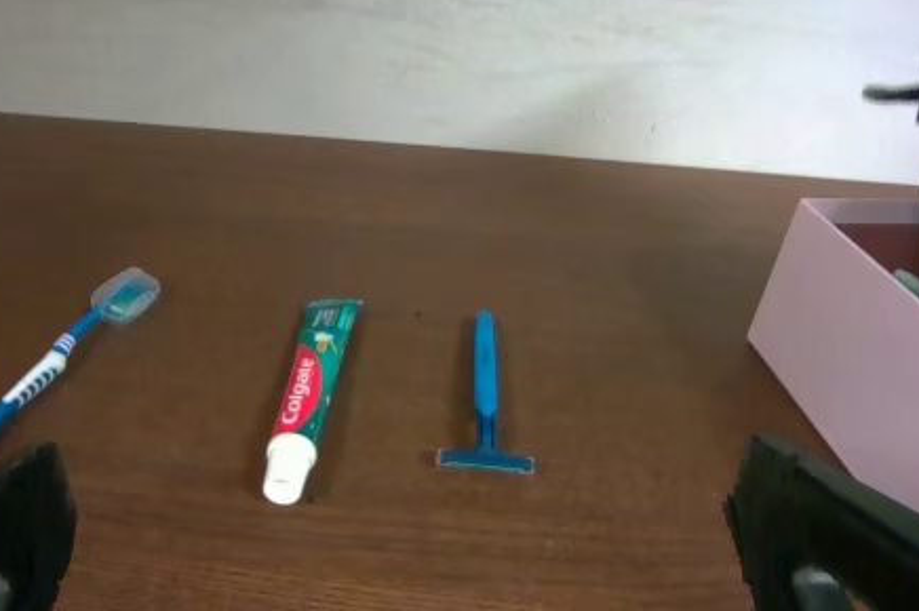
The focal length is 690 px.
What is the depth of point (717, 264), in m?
0.473
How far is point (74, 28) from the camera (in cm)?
60.5
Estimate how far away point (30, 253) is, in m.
0.443
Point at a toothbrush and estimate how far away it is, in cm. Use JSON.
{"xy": [127, 293], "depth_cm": 39.1}
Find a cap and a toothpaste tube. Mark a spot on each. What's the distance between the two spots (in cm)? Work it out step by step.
Cap: pixel (291, 454), depth ≈ 28.6 cm
Toothpaste tube: pixel (329, 314), depth ≈ 38.0 cm
Gap across the image ≈ 4.7 cm
Depth gap = 38.0 - 28.6 = 9.4 cm
Distance = √(gap across the image² + depth gap²) = √(4.7² + 9.4²) = 10.5 cm
